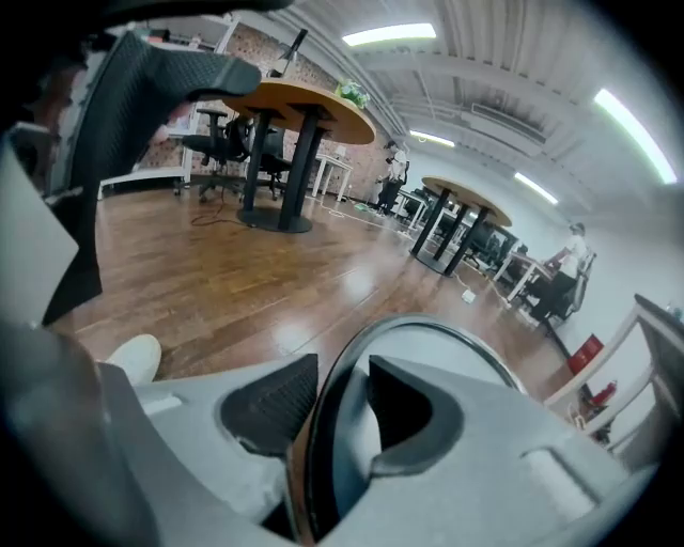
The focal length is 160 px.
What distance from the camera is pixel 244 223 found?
88.0 centimetres

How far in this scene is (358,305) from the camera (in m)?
0.615

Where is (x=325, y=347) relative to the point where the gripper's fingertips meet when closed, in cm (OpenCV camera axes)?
(-4.5, 14.9, 30.5)

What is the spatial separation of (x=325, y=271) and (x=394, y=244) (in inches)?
46.40

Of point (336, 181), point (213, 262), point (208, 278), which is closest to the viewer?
point (208, 278)

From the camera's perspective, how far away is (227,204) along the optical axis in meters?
1.093

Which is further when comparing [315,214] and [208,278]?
[315,214]

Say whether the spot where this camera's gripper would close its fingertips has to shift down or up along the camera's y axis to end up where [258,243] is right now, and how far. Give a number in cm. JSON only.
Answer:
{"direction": "up", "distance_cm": 20.8}

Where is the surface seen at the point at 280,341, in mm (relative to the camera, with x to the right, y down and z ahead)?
(-166, 175, 382)

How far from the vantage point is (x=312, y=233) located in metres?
1.097

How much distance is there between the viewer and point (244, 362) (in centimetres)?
29.9

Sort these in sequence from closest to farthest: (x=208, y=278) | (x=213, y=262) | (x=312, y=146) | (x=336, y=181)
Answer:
(x=208, y=278) < (x=213, y=262) < (x=312, y=146) < (x=336, y=181)

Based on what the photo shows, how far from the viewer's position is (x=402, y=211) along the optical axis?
5.063m

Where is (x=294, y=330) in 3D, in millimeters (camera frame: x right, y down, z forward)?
(-140, 159, 424)

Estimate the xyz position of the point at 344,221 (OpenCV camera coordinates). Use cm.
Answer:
(0.2, -58.5, 174.9)

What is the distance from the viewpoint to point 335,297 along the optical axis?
1.987 ft

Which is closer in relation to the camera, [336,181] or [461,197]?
[461,197]

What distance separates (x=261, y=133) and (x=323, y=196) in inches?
94.52

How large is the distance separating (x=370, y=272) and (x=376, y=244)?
24.41 inches

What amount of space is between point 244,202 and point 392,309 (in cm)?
123.3

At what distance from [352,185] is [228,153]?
140.34 inches

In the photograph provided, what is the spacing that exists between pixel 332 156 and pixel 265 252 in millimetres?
3231

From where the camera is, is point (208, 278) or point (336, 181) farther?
point (336, 181)

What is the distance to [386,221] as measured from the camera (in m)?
3.031

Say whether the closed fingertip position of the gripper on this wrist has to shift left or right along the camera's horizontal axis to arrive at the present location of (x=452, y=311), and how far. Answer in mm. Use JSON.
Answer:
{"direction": "right", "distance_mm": 657}

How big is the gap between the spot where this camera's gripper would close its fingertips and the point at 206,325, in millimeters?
417

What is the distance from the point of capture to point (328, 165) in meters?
2.993
